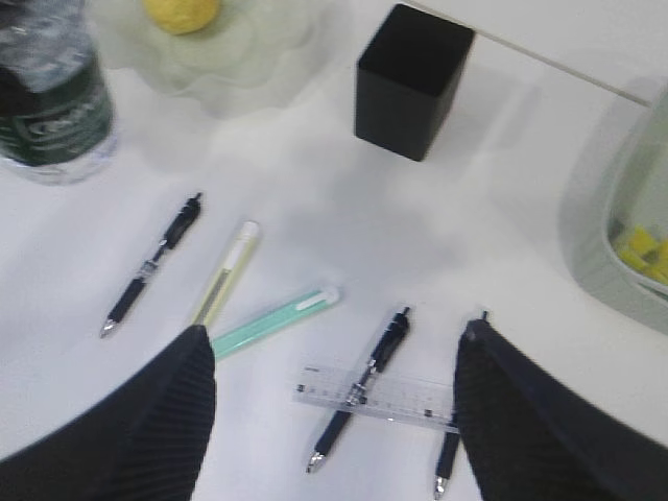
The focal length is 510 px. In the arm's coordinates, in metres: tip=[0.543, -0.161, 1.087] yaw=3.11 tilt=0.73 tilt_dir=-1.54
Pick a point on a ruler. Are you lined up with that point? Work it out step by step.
Ruler: at (407, 401)
Going straight down, the gripper lands at: (345, 374)
Error right in the picture: about 0.048 m
Error up in the picture: about -0.022 m
Picture right, in the arm's axes = (cos(yaw), sin(yaw)) = (cos(3.11), sin(3.11)) = (-1.000, 0.032)
Picture up, in the arm's axes = (-sin(yaw), cos(yaw)) = (-0.032, -1.000)
Move = error right * picture right + error up * picture up = 0.048 * (-1.000, 0.032) + (-0.022) * (-0.032, -1.000) = (-0.047, 0.024) m
Target = tip + move = (0.543, -0.161) + (-0.047, 0.024) = (0.496, -0.137) m
Length of the move = sqrt((-0.047)^2 + 0.024^2) = 0.053 m
Lined up (within 0.02 m)? 0.053 >= 0.02, so no
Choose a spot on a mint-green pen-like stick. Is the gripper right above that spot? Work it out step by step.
Mint-green pen-like stick: at (318, 300)
Going straight down, the gripper lands at: (345, 374)
Error right in the picture: about -0.021 m
Error up in the picture: about 0.059 m
Picture right, in the arm's axes = (cos(yaw), sin(yaw)) = (cos(3.11), sin(3.11)) = (-1.000, 0.032)
Picture up, in the arm's axes = (-sin(yaw), cos(yaw)) = (-0.032, -1.000)
Move = error right * picture right + error up * picture up = -0.021 * (-1.000, 0.032) + 0.059 * (-0.032, -1.000) = (0.019, -0.060) m
Target = tip + move = (0.543, -0.161) + (0.019, -0.060) = (0.562, -0.221) m
Length of the move = sqrt(0.019^2 + (-0.060)^2) = 0.063 m
Lined up (within 0.02 m)? 0.063 >= 0.02, so no
